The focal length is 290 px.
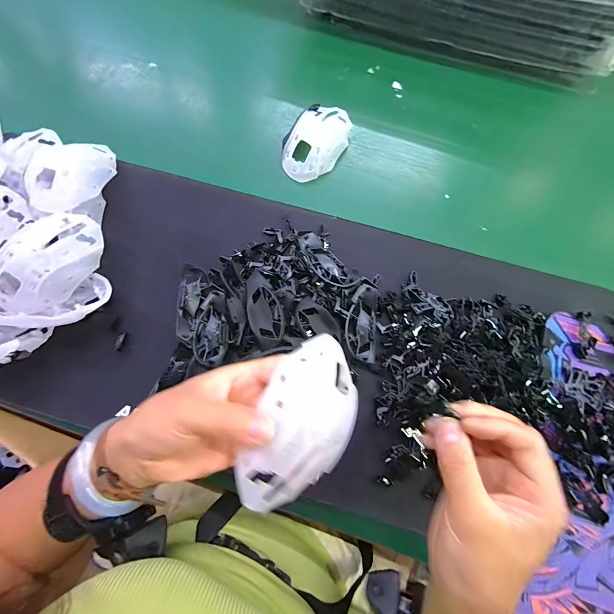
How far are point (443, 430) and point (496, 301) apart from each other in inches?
7.89

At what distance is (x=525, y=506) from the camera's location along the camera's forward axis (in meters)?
0.169

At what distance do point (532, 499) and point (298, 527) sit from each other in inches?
11.15

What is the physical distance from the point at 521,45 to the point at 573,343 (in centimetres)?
44.0

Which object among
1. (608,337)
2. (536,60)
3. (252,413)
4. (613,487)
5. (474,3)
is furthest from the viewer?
(536,60)

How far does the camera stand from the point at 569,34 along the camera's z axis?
387 mm

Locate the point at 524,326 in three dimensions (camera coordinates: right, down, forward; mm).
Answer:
(228, 21, 306)

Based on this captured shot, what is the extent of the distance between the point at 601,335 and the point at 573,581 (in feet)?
0.781

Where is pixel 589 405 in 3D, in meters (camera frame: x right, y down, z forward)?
(0.280, 0.097, 0.289)

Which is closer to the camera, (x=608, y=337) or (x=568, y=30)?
(x=608, y=337)

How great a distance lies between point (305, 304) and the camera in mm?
313

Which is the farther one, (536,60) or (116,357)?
(536,60)

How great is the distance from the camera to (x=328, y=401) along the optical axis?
18.3 centimetres

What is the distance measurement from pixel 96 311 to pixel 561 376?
0.494 meters

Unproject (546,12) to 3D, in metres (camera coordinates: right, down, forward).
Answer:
(0.308, -0.378, 0.375)

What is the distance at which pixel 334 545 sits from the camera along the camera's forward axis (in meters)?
0.365

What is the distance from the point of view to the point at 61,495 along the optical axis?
21.4 cm

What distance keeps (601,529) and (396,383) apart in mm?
231

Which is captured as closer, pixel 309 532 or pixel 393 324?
pixel 393 324

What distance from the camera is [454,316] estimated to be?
1.041 feet

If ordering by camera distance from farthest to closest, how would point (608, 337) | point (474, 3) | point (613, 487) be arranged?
point (474, 3), point (608, 337), point (613, 487)

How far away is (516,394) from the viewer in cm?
29.4

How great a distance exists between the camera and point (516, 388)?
29.3 cm
